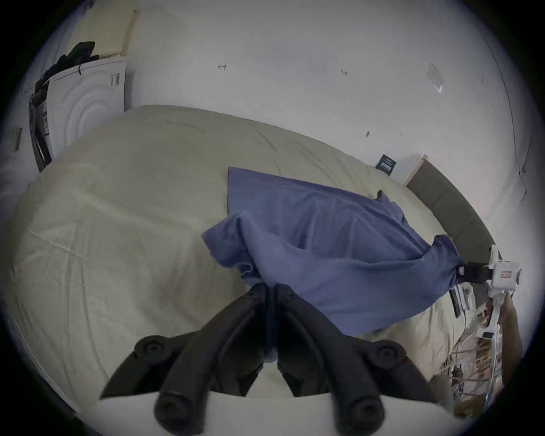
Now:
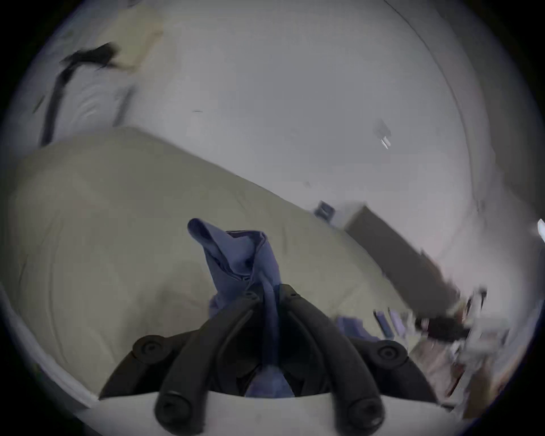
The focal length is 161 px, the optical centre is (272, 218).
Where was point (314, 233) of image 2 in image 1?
[392, 195]
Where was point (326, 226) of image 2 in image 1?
[394, 184]
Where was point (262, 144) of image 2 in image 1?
[317, 92]
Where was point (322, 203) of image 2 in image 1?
[384, 157]
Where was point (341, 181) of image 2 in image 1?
[403, 133]
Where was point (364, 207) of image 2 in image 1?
[424, 160]
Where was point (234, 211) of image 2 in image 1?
[320, 179]
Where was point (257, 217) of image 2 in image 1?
[342, 182]
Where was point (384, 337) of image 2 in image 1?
[455, 315]
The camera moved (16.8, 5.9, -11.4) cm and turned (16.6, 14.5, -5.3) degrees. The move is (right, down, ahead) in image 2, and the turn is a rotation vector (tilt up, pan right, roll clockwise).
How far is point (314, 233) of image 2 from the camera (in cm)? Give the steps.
Match in image 1: (392, 195)
Lens distortion: too large to triangulate
Depth by eye ≈ 89.0 cm
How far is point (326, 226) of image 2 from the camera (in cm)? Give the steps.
Match in image 1: (394, 184)
Lens distortion: too large to triangulate
Depth by eye ≈ 115.5 cm
